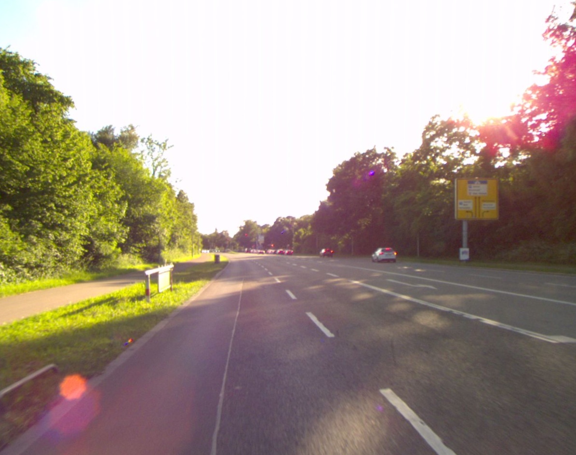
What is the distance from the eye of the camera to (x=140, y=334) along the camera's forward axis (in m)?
8.27

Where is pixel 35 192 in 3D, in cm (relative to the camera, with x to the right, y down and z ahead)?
(-1178, -163, 1945)

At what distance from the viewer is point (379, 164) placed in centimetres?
7487

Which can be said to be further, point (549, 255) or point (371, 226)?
point (371, 226)

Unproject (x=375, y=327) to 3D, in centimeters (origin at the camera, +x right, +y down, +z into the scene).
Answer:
(174, 209, 918)

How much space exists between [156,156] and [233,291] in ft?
154

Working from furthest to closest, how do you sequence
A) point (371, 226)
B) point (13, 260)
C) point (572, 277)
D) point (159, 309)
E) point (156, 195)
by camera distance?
1. point (371, 226)
2. point (156, 195)
3. point (572, 277)
4. point (13, 260)
5. point (159, 309)

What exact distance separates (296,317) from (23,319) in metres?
6.52

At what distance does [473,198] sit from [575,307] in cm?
2392

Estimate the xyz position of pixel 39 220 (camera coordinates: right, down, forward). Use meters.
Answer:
(-10.58, -0.30, 17.70)

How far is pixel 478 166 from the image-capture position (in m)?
55.3

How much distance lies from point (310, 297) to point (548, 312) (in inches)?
266

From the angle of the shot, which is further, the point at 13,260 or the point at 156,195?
the point at 156,195

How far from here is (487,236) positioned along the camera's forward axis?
39267mm

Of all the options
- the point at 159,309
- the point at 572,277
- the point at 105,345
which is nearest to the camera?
the point at 105,345

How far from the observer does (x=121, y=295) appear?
14687 millimetres

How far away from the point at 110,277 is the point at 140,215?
1489cm

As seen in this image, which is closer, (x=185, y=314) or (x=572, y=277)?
(x=185, y=314)

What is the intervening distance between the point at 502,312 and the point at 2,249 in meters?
14.5

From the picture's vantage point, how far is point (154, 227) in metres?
35.9

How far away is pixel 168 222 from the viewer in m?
39.8

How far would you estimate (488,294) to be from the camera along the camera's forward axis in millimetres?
14809

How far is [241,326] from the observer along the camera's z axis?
955cm
